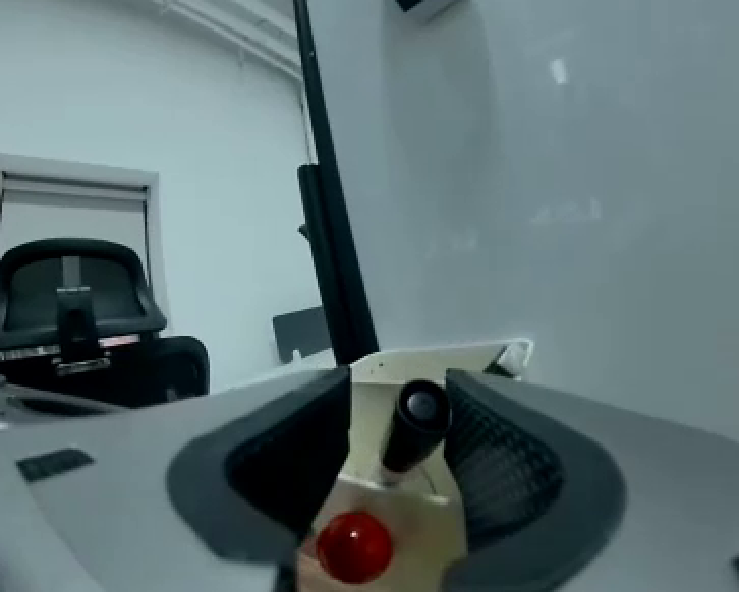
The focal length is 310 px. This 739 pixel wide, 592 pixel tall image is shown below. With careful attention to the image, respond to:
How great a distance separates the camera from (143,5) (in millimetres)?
1118

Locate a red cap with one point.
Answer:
(355, 546)

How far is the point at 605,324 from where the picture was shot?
0.140m

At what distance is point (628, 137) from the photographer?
111mm

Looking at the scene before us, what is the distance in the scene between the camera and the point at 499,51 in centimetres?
13.9

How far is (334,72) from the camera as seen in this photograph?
8.68 inches

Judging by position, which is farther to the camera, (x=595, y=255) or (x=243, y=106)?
(x=243, y=106)

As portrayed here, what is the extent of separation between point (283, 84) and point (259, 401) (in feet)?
8.679

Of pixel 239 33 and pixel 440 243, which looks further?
pixel 239 33

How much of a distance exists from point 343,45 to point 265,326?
5.449ft

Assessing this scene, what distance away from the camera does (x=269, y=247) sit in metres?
1.823

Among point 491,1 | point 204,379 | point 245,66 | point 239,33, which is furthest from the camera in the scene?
point 245,66

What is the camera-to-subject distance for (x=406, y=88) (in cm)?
18.3

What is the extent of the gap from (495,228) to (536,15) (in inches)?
5.43

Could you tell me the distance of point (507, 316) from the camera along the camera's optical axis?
0.174 meters

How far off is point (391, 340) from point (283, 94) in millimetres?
2481

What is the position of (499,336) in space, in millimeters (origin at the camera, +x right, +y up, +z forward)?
(78, -27, 179)

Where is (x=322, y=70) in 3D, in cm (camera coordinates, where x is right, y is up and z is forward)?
(-4.7, 20.1, 22.9)
